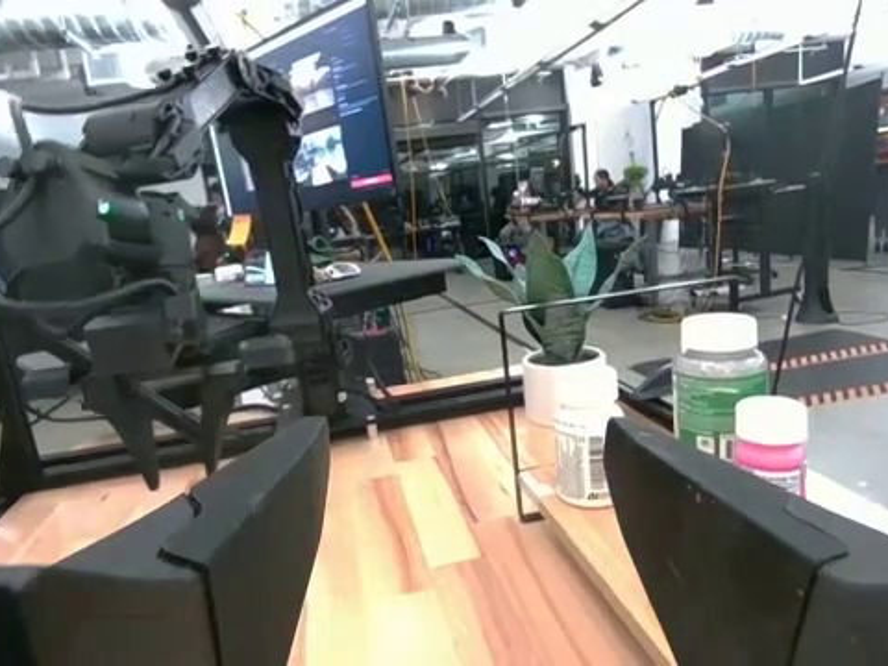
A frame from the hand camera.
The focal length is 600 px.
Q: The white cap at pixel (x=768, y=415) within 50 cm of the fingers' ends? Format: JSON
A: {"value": true}
